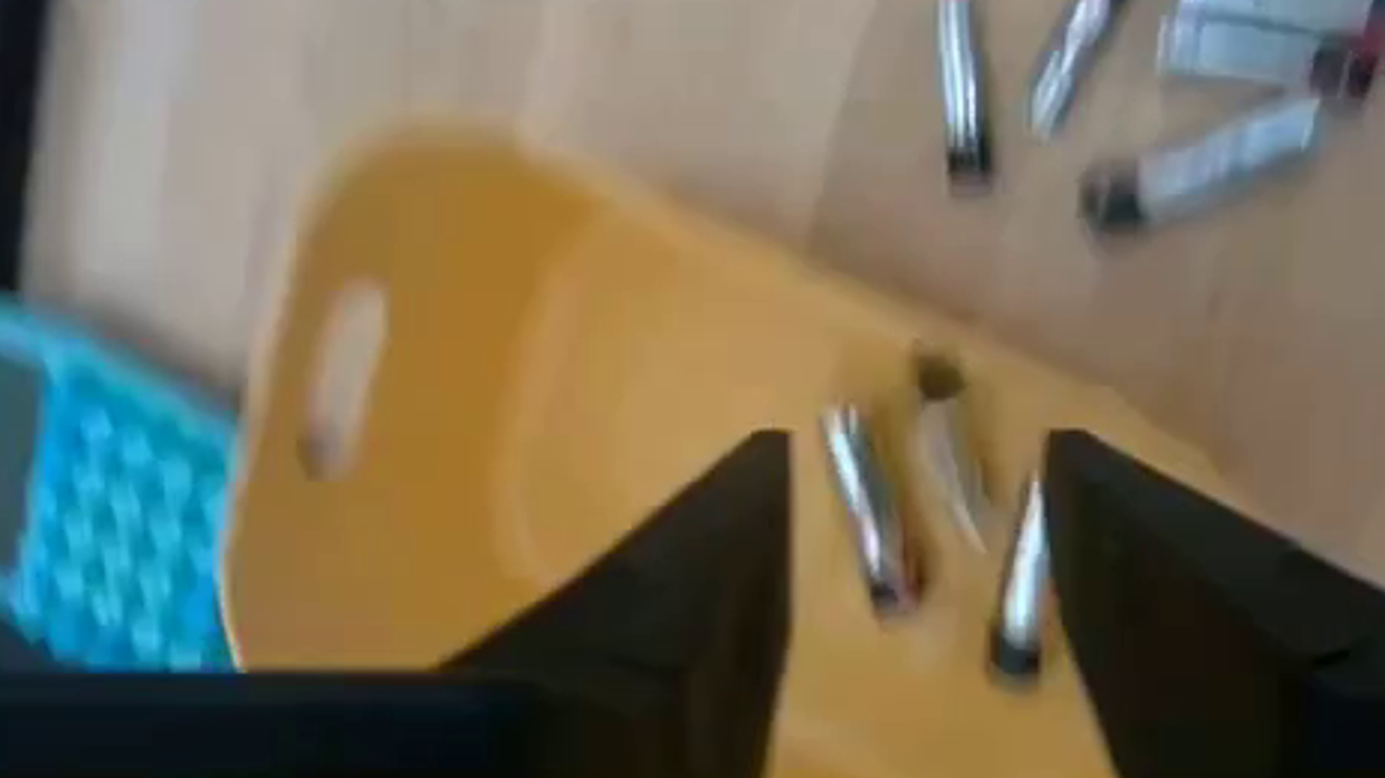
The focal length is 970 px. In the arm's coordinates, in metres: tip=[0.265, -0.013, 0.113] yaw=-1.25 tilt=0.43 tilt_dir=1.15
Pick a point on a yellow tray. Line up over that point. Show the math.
Yellow tray: pixel (614, 336)
Spot straight below the gripper: (1050, 358)
Gap right in the image ~ -0.118 m
Gap up in the image ~ 0.002 m
Image right, in the arm's axes = (cos(yaw), sin(yaw)) = (cos(-1.25), sin(-1.25)) = (0.315, -0.949)
Image up, in the arm's axes = (-sin(yaw), cos(yaw)) = (0.949, 0.315)
Move = gap right * image right + gap up * image up = -0.118 * (0.315, -0.949) + 0.002 * (0.949, 0.315) = (-0.035, 0.113) m
Goal = tip + move = (0.265, -0.013) + (-0.035, 0.113) = (0.230, 0.100) m
Distance to move = sqrt((-0.035)**2 + 0.113**2) = 0.118 m
Already lined up (within 0.02 m)? 0.118 >= 0.02, so no
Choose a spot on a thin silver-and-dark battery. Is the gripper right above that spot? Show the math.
Thin silver-and-dark battery: pixel (1024, 570)
Spot straight below the gripper: (1050, 358)
Gap right in the image ~ -0.005 m
Gap up in the image ~ -0.051 m
Image right, in the arm's axes = (cos(yaw), sin(yaw)) = (cos(-1.25), sin(-1.25)) = (0.315, -0.949)
Image up, in the arm's axes = (-sin(yaw), cos(yaw)) = (0.949, 0.315)
Move = gap right * image right + gap up * image up = -0.005 * (0.315, -0.949) + (-0.051) * (0.949, 0.315) = (-0.050, -0.011) m
Goal = tip + move = (0.265, -0.013) + (-0.050, -0.011) = (0.215, -0.024) m
Distance to move = sqrt((-0.050)**2 + (-0.011)**2) = 0.051 m
Lined up (within 0.02 m)? 0.051 >= 0.02, so no
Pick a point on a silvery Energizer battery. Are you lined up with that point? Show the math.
Silvery Energizer battery: pixel (886, 558)
Spot straight below the gripper: (1050, 358)
Gap right in the image ~ -0.039 m
Gap up in the image ~ -0.051 m
Image right, in the arm's axes = (cos(yaw), sin(yaw)) = (cos(-1.25), sin(-1.25)) = (0.315, -0.949)
Image up, in the arm's axes = (-sin(yaw), cos(yaw)) = (0.949, 0.315)
Move = gap right * image right + gap up * image up = -0.039 * (0.315, -0.949) + (-0.051) * (0.949, 0.315) = (-0.061, 0.021) m
Goal = tip + move = (0.265, -0.013) + (-0.061, 0.021) = (0.204, 0.008) m
Distance to move = sqrt((-0.061)**2 + 0.021**2) = 0.065 m
Lined up (within 0.02 m)? 0.065 >= 0.02, so no
